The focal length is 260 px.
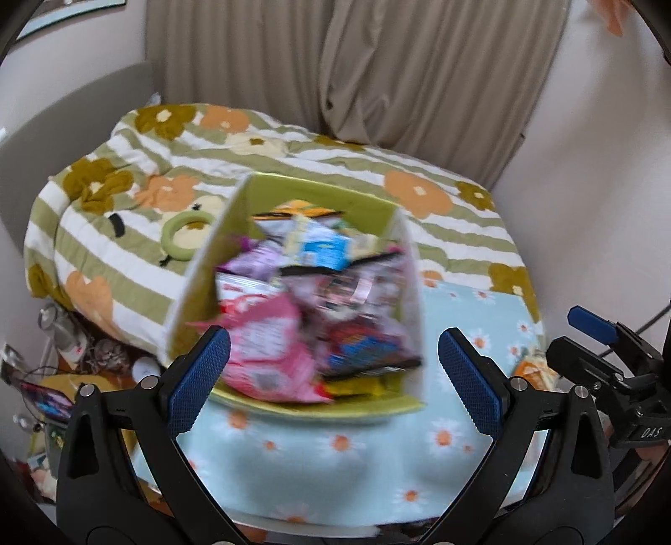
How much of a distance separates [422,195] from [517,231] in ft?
2.17

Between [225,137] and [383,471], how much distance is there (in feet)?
4.08

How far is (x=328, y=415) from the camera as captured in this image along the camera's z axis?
0.20m

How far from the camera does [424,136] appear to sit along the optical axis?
1254 mm

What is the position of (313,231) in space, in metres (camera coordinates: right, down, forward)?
(-0.025, -0.033, 0.296)

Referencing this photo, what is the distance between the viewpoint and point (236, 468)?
0.22m

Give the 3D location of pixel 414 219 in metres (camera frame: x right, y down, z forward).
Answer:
(0.295, -0.148, 0.906)

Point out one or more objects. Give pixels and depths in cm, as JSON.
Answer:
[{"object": "orange snack packet", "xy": [533, 370], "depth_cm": 32.7}, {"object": "pink packet", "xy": [268, 348], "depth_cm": 19.7}, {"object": "striped flower quilt", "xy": [167, 176], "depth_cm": 81.0}, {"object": "light blue daisy cloth", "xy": [335, 452], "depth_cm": 26.0}, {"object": "purple-grey chocolate snack bag", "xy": [357, 302], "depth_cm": 21.3}, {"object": "green box", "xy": [318, 196], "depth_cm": 41.2}]

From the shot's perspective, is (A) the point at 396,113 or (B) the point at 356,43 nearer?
(B) the point at 356,43

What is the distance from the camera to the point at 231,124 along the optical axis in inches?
40.84

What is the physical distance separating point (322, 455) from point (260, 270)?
10.00 inches

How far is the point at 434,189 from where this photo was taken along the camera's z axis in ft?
3.35

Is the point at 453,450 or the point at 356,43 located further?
the point at 356,43

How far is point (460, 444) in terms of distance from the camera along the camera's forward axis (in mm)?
277

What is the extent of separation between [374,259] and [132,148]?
42.09 inches

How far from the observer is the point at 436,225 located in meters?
0.91

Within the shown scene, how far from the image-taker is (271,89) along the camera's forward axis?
1.06 metres

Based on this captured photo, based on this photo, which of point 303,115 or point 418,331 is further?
point 303,115
